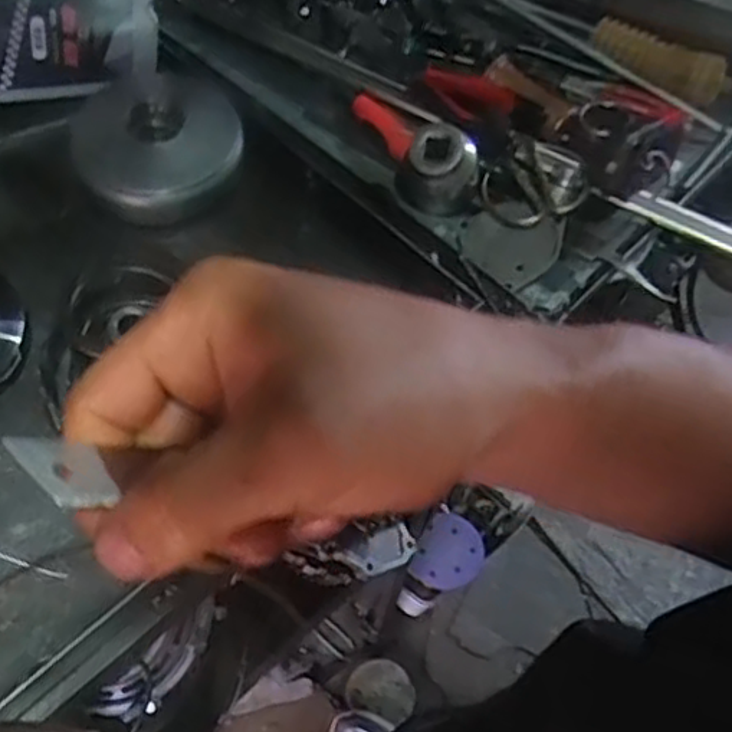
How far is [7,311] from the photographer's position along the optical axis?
0.623 m

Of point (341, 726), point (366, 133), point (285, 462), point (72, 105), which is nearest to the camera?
point (285, 462)

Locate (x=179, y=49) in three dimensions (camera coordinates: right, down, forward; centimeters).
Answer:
(-17.4, -29.3, 79.3)

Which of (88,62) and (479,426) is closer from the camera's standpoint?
(479,426)

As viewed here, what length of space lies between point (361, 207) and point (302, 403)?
49.6cm

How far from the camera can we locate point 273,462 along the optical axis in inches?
7.30

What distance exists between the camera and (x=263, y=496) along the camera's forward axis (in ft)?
0.609

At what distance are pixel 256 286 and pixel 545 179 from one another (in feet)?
1.906

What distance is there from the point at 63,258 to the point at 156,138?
118 millimetres

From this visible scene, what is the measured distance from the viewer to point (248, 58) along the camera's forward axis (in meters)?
0.819

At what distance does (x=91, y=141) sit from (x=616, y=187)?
43.2 cm

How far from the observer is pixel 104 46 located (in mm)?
699

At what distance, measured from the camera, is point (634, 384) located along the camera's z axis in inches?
9.74

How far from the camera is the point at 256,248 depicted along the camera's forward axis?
2.227ft

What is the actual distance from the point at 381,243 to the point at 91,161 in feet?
0.773

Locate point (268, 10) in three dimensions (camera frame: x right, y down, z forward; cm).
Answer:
(-10.4, -36.9, 90.4)

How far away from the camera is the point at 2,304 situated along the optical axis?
24.42 inches

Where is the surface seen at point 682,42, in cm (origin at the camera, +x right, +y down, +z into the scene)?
(28.6, -29.5, 83.7)

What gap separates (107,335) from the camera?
0.476m

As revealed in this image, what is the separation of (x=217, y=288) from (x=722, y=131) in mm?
735

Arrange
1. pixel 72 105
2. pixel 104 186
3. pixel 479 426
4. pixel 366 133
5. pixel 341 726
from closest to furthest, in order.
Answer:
1. pixel 479 426
2. pixel 104 186
3. pixel 72 105
4. pixel 366 133
5. pixel 341 726

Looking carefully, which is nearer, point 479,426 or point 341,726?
point 479,426

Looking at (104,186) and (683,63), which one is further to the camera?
(683,63)
